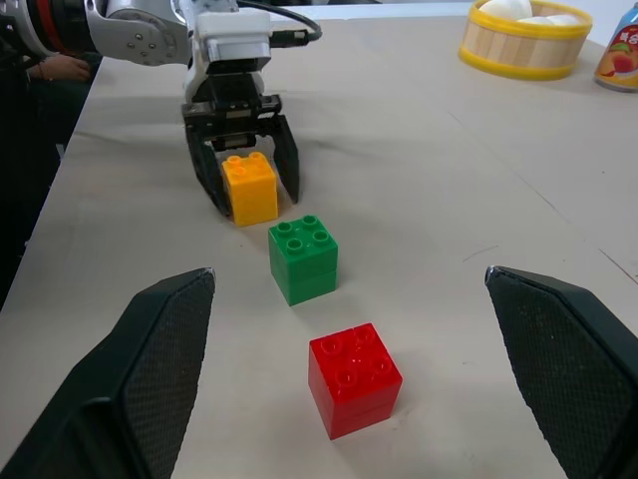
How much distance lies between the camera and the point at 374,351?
6.83 inches

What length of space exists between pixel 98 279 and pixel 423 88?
43.3cm

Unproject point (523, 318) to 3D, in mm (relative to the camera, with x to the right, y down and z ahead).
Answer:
(46, 18, 86)

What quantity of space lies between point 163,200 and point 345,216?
0.473ft

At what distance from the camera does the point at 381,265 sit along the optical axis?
269 millimetres

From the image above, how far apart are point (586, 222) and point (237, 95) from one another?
289 mm

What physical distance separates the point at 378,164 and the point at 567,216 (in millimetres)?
159

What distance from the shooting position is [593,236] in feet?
0.976

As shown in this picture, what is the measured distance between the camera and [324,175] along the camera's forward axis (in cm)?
34.4

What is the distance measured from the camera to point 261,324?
233 millimetres

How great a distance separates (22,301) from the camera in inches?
9.43

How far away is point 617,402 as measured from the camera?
0.060 meters

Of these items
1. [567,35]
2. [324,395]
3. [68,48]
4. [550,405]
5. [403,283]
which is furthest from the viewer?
[567,35]

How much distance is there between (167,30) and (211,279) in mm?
287

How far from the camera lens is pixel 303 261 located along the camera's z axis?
22.1cm

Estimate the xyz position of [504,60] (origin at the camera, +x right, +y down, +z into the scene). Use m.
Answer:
(0.264, -0.245, 0.544)

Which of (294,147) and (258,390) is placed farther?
(294,147)

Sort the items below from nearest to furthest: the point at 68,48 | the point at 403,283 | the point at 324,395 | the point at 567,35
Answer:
the point at 324,395
the point at 403,283
the point at 68,48
the point at 567,35

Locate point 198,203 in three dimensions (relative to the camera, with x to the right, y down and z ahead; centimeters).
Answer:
(-9.1, -2.8, 31.3)

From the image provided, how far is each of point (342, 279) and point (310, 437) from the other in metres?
0.102

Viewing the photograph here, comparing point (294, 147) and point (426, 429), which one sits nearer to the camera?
point (426, 429)

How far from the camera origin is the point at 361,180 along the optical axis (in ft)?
1.118

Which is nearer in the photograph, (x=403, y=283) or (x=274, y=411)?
(x=274, y=411)
